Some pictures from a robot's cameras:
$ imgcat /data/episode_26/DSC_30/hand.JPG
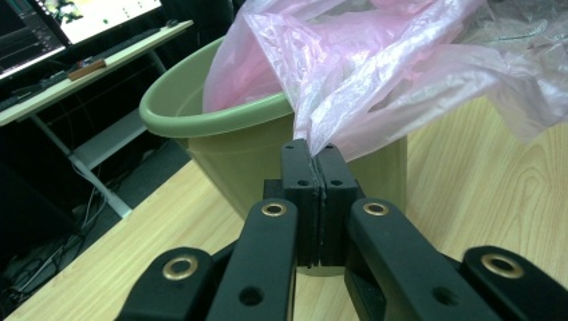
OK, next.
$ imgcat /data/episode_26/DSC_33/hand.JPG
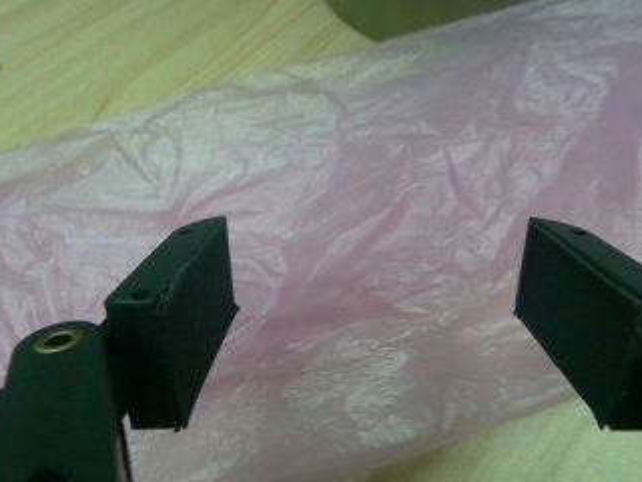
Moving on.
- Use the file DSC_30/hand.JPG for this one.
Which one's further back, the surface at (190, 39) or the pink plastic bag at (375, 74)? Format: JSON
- {"result": "surface at (190, 39)"}
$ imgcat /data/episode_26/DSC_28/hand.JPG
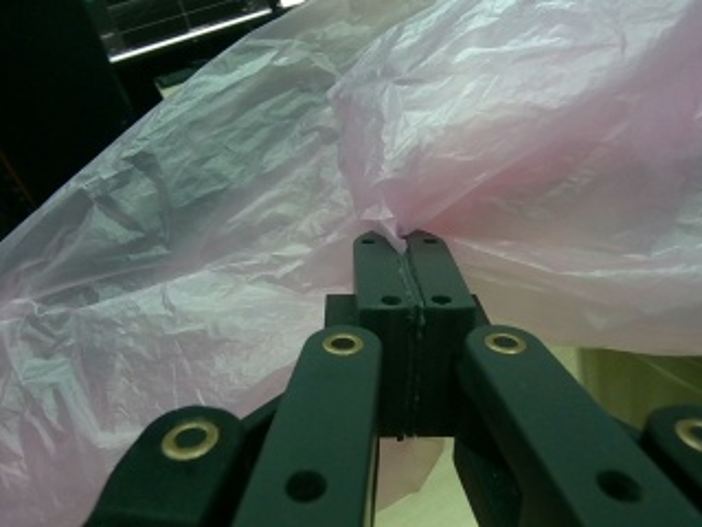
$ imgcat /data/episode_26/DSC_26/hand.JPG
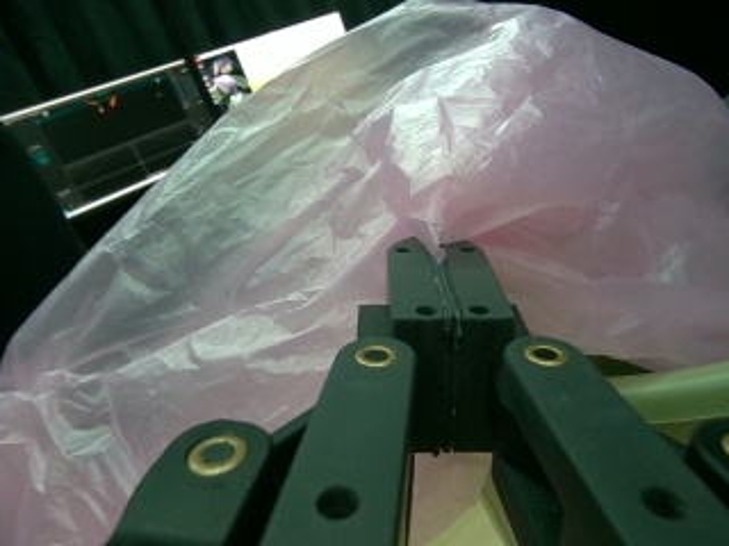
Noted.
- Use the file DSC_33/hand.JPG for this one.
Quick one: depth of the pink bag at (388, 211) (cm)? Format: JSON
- {"result_cm": 15.9}
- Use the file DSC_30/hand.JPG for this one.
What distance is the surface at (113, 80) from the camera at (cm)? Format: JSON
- {"result_cm": 181.2}
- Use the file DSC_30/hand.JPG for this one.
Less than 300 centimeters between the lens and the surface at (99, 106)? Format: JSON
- {"result": true}
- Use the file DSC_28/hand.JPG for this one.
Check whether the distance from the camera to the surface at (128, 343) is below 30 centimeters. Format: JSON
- {"result": true}
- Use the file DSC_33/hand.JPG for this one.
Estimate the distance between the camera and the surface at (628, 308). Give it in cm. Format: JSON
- {"result_cm": 7.0}
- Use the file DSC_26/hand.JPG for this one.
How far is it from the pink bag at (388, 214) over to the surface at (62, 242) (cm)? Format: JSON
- {"result_cm": 150.7}
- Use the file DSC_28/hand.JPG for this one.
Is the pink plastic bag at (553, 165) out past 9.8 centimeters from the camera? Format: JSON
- {"result": true}
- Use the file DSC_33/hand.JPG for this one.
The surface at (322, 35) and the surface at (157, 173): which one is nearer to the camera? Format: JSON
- {"result": "surface at (157, 173)"}
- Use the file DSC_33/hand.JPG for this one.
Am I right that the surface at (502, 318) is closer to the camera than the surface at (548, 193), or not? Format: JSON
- {"result": true}
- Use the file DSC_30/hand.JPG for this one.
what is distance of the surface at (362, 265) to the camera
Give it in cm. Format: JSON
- {"result_cm": 7.5}
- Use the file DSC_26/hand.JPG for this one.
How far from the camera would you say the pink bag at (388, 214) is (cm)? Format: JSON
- {"result_cm": 15.3}
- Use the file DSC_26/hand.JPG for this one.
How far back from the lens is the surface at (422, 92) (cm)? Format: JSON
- {"result_cm": 16.1}
